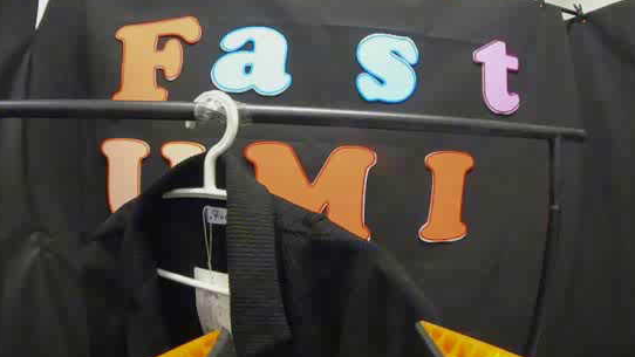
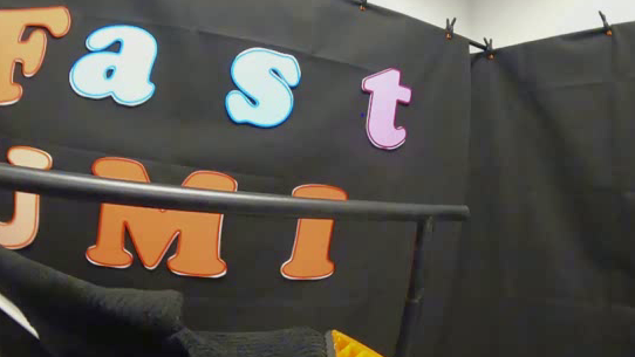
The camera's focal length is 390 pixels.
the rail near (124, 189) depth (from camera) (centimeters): 23.5
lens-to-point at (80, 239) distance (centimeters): 80.8
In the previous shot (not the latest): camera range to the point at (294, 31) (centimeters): 110.8
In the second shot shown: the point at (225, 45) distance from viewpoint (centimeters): 101.1
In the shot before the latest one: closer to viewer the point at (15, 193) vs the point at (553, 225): point at (553, 225)
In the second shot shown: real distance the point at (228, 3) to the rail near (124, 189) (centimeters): 101.3
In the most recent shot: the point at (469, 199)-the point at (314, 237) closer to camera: point at (314, 237)
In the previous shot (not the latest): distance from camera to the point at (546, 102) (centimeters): 122.0
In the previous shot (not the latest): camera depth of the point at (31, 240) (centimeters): 87.9
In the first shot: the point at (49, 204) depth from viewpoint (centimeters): 90.2
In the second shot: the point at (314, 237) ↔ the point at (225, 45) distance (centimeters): 69.8
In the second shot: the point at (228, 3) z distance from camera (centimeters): 102.0
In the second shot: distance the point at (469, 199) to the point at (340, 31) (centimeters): 87.1
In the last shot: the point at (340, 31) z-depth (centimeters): 119.1
